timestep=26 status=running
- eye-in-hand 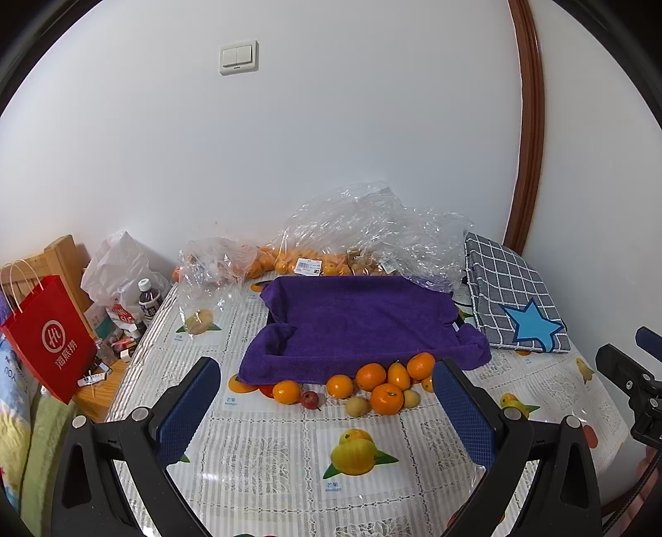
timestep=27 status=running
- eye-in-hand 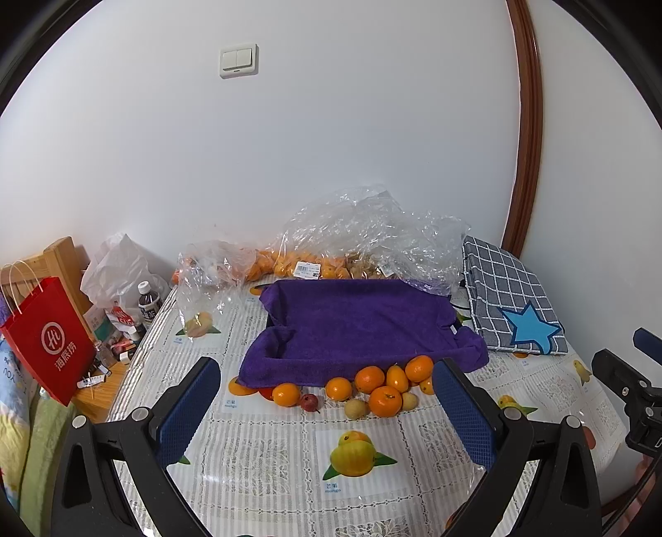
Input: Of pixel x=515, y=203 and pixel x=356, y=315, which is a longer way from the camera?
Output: pixel x=515, y=203
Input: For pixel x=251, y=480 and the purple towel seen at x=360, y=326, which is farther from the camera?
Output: purple towel seen at x=360, y=326
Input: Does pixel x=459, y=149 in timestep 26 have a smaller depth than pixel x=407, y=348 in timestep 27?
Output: No.
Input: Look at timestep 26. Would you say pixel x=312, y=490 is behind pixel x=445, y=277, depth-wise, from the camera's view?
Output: No.
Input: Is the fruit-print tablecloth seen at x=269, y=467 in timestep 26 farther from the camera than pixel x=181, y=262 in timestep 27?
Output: No.
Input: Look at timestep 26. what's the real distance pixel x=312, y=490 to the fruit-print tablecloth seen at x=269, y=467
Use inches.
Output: 2.1
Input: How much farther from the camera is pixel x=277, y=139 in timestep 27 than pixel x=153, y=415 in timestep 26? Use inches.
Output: 17.6
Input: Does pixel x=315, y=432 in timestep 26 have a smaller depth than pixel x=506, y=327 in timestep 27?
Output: Yes.
